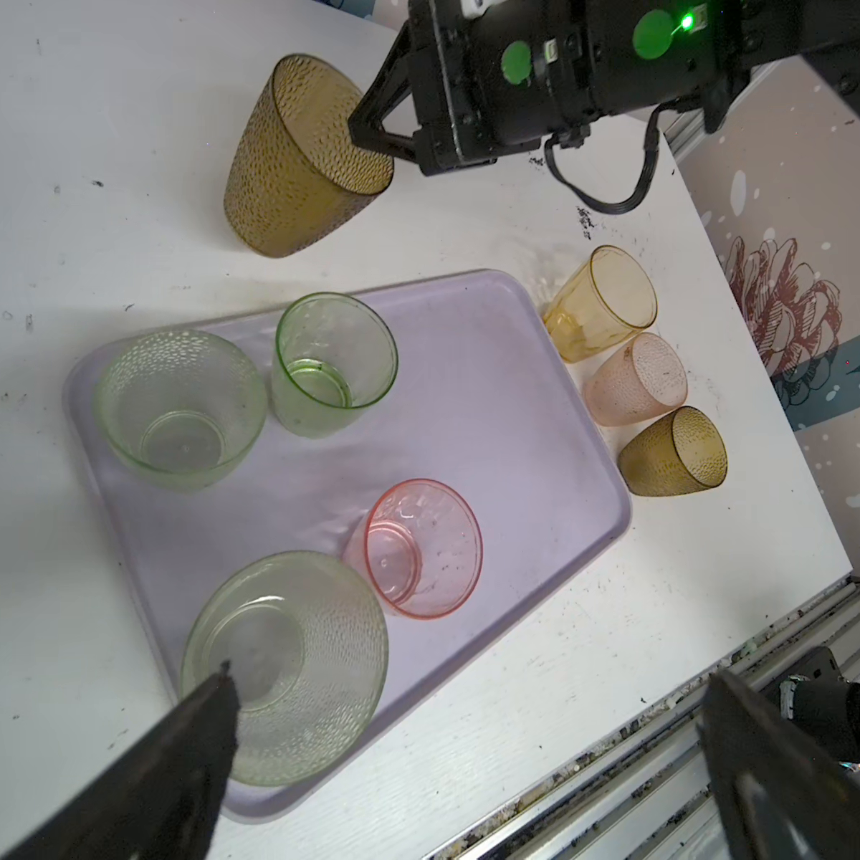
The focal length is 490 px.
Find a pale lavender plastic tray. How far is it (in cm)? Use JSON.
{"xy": [482, 422], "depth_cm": 42.3}
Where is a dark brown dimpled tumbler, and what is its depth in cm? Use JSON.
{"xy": [301, 180], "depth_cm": 26.7}
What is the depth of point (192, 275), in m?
0.344
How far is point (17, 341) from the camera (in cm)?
28.1
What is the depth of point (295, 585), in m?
0.205
